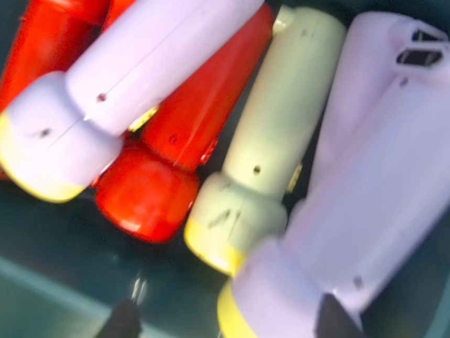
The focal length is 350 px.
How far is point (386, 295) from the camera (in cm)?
14.6
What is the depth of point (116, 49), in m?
0.140
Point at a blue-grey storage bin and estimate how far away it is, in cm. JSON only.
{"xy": [48, 246], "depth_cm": 16.5}
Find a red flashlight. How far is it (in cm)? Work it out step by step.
Position in the image: (146, 193)
Opposite edges: (120, 227), (267, 43)
Size in pixels = sqrt((267 - 120)**2 + (227 - 43)**2) = 236 px
Physical size ~ 11.0 cm
Distance from the camera = focal length * physical size / size in pixels = 350 * 11.0 / 236 = 16.3 cm
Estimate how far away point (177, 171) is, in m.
0.171
